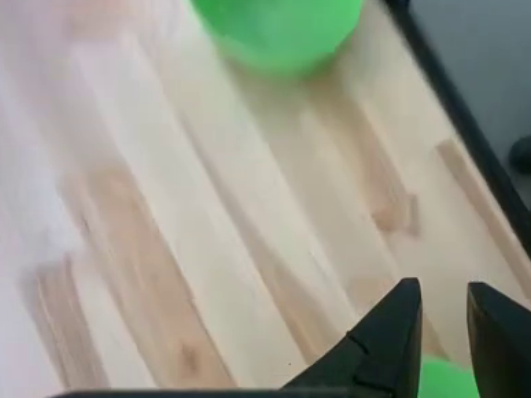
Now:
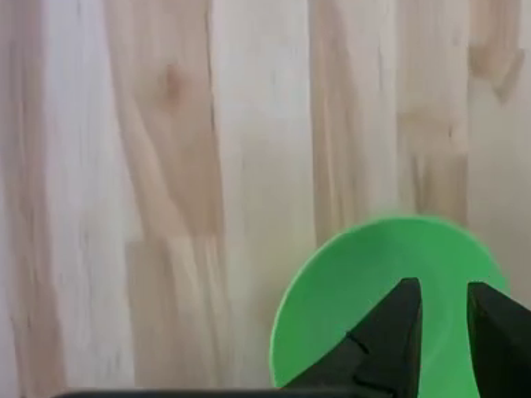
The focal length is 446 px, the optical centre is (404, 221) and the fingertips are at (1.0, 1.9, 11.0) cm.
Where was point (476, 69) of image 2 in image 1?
[386, 227]
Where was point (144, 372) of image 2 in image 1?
out of view
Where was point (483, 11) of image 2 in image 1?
[371, 189]
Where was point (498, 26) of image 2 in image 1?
[387, 191]
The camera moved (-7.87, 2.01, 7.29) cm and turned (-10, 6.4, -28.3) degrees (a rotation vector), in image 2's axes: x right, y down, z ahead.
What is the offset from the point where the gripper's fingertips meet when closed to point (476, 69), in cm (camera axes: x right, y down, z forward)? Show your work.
Same point in image 1: (386, 227)
Lens distortion: small
Corrected for the turn = (386, 227) rotated by (10, -6.4, 28.3) degrees = (355, 129)
Parallax in x = 355 - 476 = -121 px
Pixels from centre = 355 - 404 = -49 px
Depth = (focal length * move right - pixels from centre * move ahead) / parallax = (446 * (-7.87) - (-49) * 7.29) / (-121) = (-3510.02 - (-357.21)) / (-121) = -3152.81 / (-121) = 26.1 cm
Right of the camera = (x - centre x) * depth / focal length = (476 - 404) * 26.1 / 446 = 4.2 cm
Down from the camera = (y - centre y) * depth / focal length = (69 - 221) * 26.1 / 446 = -8.9 cm
From the fingertips = (right, down, depth) - fingertips = (4.2, -8.9, 26.1) - (1.0, 1.9, 11.0) = (3.2, -10.8, 15.1) cm
Between the fingers? no
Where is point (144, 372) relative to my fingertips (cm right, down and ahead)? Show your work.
Same point in image 1: out of view, so can't triangulate
Depth ≈ 21.2 cm
Right of the camera ≈ -12.5 cm
Down from the camera ≈ 7.3 cm
From the fingertips = (right, down, depth) - fingertips = (-12.5, 7.3, 21.2) - (1.0, 1.9, 11.0) = (-13.5, 5.4, 10.2) cm
Between the fingers? no
